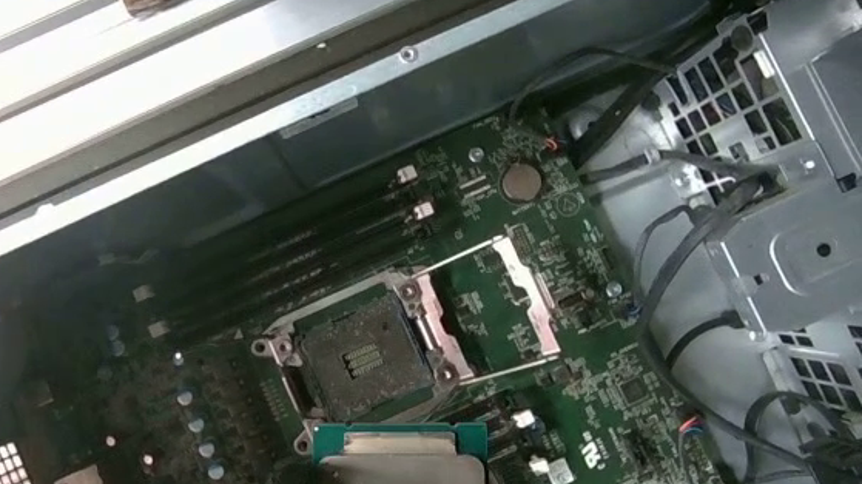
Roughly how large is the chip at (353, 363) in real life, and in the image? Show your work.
Physical span ~ 5.5 cm
Edges: (316, 381), (413, 337)
Apparent span = sqrt((413 - 316)**2 + (381 - 337)**2) = 107 px
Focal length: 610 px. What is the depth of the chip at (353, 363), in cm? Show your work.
Depth = focal length * physical span / apparent span = 610 * 5.5 / 107 = 31.4 cm
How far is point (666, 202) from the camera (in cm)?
33.5
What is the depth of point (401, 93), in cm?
23.2
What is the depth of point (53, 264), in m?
0.258
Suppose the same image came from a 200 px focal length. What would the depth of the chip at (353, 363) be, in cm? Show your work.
Depth = focal length * physical span / apparent span = 200 * 5.5 / 107 = 10.3 cm
